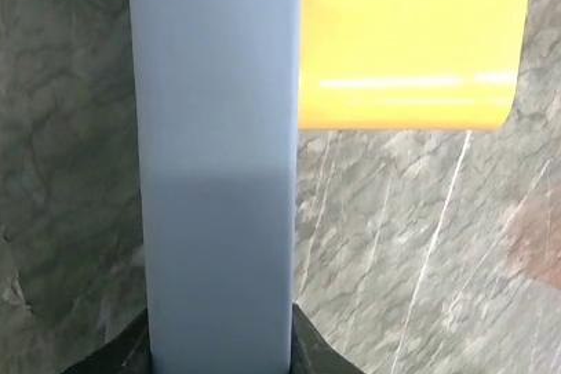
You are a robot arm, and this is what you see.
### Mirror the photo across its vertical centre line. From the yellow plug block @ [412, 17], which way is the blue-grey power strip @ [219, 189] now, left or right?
right

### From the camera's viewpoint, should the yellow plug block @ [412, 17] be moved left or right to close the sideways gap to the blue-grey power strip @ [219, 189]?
left

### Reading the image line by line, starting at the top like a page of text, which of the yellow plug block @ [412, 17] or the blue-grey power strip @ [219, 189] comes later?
the blue-grey power strip

